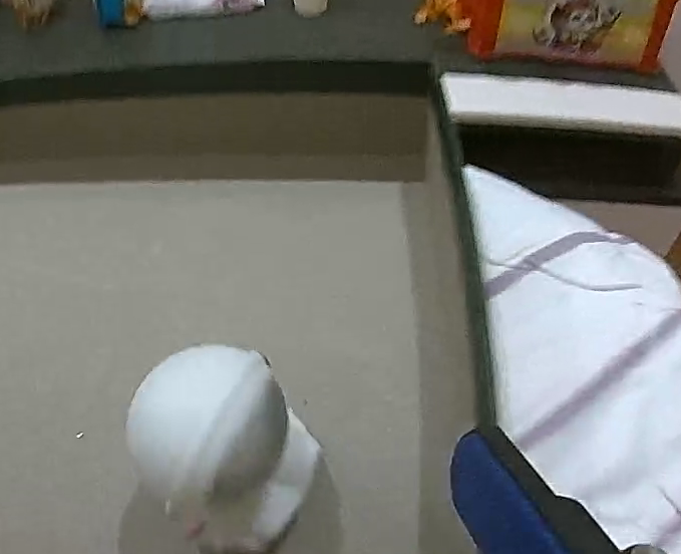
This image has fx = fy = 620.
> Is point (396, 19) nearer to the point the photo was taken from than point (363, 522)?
no
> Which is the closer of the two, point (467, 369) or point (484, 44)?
point (467, 369)
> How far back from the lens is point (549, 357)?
23.9cm
